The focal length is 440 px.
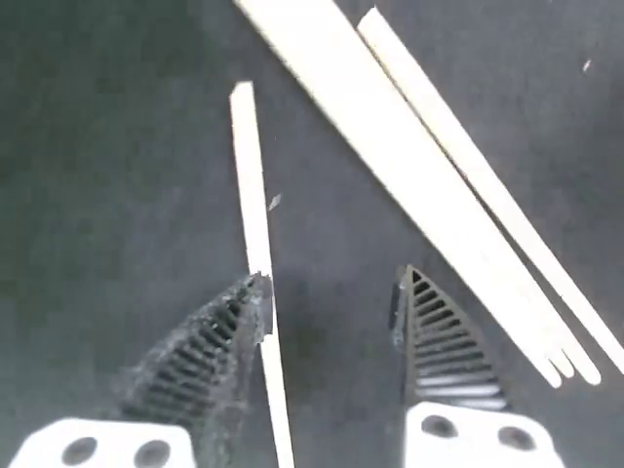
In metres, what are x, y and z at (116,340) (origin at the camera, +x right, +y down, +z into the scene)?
(-0.064, 0.038, 0.150)

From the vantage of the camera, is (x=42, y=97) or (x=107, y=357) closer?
(x=42, y=97)

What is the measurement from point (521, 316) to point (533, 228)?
3.5 cm

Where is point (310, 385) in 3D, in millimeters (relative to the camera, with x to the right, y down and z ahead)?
(1, 59, 166)

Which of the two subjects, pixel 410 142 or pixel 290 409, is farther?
pixel 290 409

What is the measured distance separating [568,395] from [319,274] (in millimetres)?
120

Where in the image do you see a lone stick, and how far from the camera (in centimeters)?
[248, 185], 13.7 centimeters

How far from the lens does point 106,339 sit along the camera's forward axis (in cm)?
14.9

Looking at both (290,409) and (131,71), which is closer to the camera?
(131,71)

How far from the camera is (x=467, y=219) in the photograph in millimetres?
150

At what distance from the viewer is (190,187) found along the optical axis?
13.5cm

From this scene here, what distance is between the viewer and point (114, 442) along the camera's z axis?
7.2 centimetres

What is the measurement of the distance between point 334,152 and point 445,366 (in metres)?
0.073

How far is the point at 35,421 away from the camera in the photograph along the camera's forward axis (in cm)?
15.6

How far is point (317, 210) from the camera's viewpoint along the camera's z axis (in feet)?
0.469

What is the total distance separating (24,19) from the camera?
11.5 cm

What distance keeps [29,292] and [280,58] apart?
106mm

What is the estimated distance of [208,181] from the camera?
135mm

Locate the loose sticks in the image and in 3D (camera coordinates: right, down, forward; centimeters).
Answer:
[391,165], at (2.7, -2.0, 14.0)
